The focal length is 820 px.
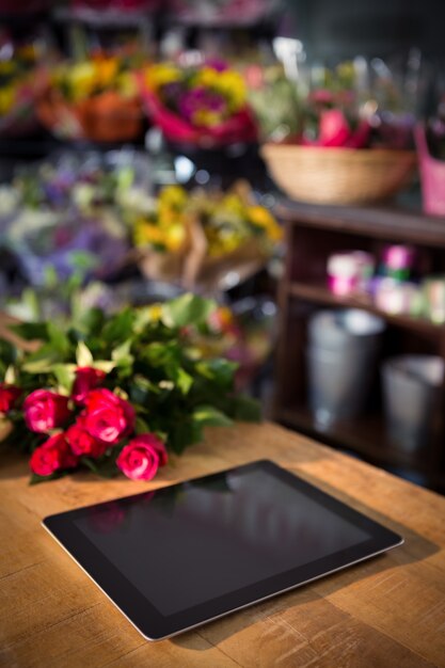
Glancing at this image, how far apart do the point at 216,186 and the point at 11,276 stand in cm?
86

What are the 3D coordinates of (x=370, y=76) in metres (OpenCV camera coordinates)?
(0.44, -0.76, 2.42)

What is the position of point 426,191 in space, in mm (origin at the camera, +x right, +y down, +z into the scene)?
(588, -411, 2371)

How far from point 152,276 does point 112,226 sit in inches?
8.2

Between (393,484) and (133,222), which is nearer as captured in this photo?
(393,484)

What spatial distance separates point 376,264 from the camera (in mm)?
2939

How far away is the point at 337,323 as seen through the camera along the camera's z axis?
2891mm

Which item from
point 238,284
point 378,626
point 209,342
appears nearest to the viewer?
point 378,626

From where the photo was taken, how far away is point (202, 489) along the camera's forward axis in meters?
1.16

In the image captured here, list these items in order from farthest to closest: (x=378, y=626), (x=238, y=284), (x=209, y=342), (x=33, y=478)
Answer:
1. (x=238, y=284)
2. (x=209, y=342)
3. (x=33, y=478)
4. (x=378, y=626)

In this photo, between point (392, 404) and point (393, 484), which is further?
point (392, 404)

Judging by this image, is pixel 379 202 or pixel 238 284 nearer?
pixel 379 202

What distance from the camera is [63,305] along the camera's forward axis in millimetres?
2389

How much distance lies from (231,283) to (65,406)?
1596mm

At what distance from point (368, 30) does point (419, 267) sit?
1.05 meters

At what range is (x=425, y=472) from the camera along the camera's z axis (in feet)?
7.94

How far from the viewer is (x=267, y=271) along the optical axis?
3150 mm

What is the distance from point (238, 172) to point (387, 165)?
3.46 feet

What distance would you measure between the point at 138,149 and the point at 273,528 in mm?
2621

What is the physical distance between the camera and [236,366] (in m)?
1.42

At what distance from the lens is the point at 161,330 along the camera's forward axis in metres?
1.41

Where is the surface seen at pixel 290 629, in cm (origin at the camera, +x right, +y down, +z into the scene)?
(7, 31, 87)

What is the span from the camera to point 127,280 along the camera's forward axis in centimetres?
287
